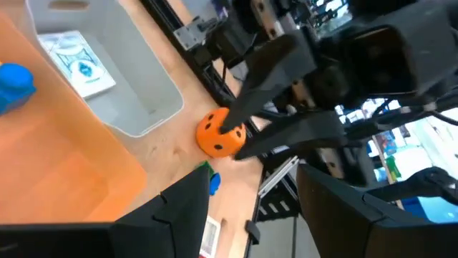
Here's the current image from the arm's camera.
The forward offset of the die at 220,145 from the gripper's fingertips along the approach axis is 34.5 centimetres.
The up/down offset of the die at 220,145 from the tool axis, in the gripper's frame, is 13.7 centimetres down.
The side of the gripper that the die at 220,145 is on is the left.
